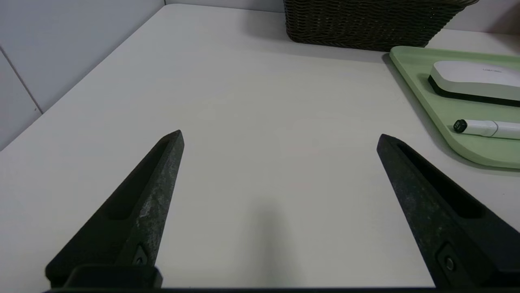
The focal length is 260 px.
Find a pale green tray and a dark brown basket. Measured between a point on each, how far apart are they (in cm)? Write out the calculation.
Pale green tray: at (492, 151), depth ≈ 27.1 cm
Dark brown basket: at (369, 25), depth ≈ 40.5 cm
Offset in the image plane ≈ 20.9 cm
Depth offset = 40.5 - 27.1 = 13.4 cm
Distance = sqrt(offset in the image plane^2 + depth offset^2) = sqrt(20.9^2 + 13.4^2) = 24.8 cm
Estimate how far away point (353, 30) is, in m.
0.42
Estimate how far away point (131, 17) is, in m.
0.44
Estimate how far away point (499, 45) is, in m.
0.51
